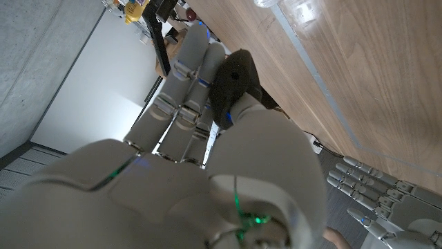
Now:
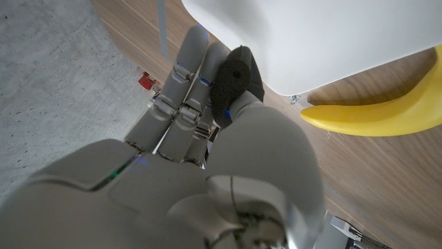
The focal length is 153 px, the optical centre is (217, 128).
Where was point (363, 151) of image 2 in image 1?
out of view
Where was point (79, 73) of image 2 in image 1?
out of view
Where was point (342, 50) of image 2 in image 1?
out of view
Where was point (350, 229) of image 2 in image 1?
[314, 142]
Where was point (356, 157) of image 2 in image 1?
out of view
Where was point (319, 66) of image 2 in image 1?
out of view
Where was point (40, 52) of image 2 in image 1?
out of view
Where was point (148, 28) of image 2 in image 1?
out of view
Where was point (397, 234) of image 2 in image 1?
[372, 140]
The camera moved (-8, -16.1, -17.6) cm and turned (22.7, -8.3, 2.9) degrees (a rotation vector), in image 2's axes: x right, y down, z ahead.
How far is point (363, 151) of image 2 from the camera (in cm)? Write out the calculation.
In image 1: out of view, so can't triangulate
Estimated depth ≈ 27.6 cm
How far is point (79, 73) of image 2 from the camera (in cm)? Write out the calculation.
In image 1: out of view, so can't triangulate
Estimated depth ≈ 52.2 cm
